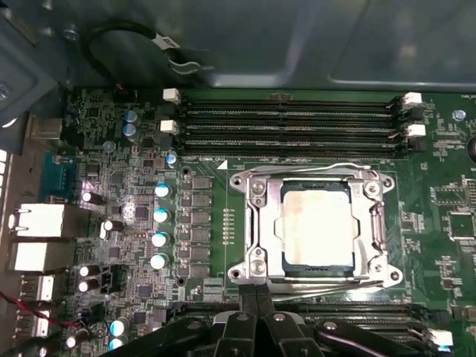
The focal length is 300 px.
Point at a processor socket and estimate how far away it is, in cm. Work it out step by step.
Position in the image: (314, 239)
Edge pixels: (245, 234), (384, 228)
Apparent size = √((384 − 245)² + (234 − 228)²) = 139 px
True size ≈ 8.2 cm
Depth = focal length × true size / apparent size = 300 × 8.2 / 139 = 17.7 cm
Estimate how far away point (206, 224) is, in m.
0.177
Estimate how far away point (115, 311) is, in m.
0.169
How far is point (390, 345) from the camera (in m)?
0.095
